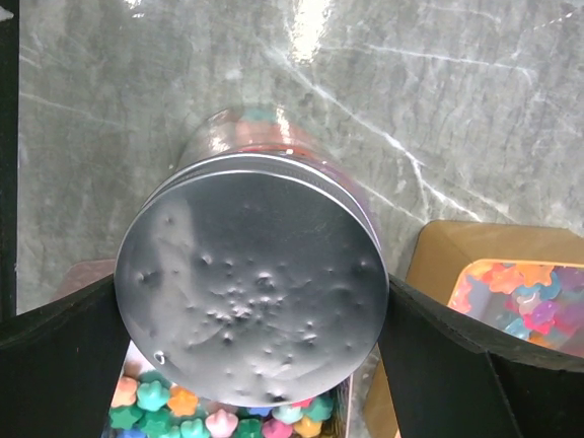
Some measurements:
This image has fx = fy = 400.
Could you estimate how far the silver lid is from the camera? Measure in cm. Use a full sentence. -> Looking through the camera, the silver lid is about 11.3 cm away.
